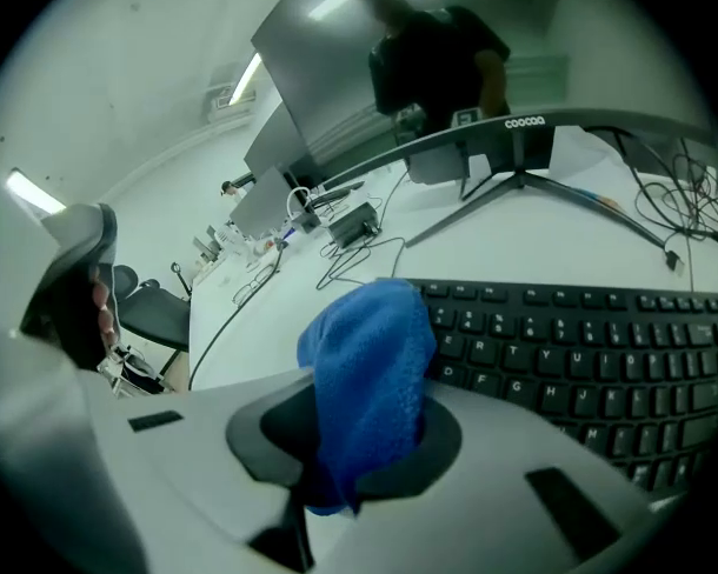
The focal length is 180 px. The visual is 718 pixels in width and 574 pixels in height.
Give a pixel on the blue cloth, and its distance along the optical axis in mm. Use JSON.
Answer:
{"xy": [370, 368], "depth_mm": 80}

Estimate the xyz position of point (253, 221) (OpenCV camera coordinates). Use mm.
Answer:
(-581, -359, 853)

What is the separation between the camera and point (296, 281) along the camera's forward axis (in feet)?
1.069

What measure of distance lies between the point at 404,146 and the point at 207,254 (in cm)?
286.8

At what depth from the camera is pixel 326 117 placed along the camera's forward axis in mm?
198

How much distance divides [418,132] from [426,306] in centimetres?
20.6

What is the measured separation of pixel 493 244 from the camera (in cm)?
16.8

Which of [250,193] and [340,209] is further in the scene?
[250,193]

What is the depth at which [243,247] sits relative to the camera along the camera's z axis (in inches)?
21.48

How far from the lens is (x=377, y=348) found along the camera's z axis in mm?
80

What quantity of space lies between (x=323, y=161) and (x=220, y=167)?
411.9 centimetres

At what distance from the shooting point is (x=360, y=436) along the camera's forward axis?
0.230 feet

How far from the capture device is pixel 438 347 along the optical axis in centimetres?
10.5

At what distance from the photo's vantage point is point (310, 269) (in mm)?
334

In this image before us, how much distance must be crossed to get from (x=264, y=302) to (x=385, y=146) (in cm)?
34.0

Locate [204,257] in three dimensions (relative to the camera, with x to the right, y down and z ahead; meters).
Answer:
(-2.225, -0.415, 2.031)

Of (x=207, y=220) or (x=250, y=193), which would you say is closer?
(x=250, y=193)

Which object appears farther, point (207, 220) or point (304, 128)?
point (207, 220)
